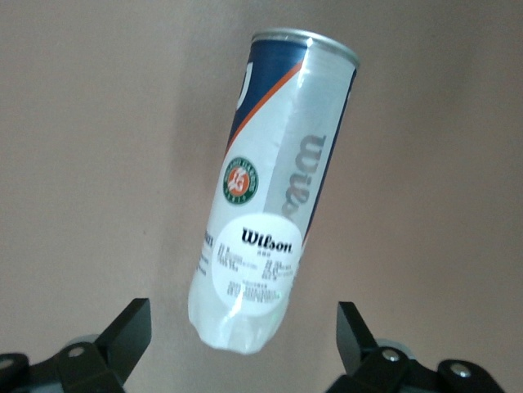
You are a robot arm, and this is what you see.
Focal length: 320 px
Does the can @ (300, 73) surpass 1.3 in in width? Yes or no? yes
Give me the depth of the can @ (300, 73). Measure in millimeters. 183 mm
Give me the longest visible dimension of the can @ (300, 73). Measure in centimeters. 20.9 cm
